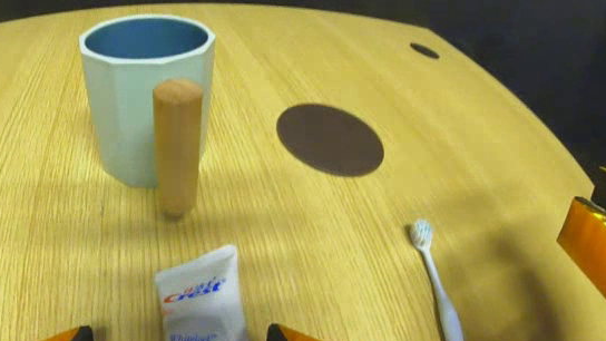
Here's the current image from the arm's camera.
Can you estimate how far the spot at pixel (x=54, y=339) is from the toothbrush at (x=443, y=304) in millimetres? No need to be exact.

213

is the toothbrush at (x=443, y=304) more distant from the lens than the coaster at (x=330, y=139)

no

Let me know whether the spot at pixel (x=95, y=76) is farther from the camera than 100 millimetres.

yes

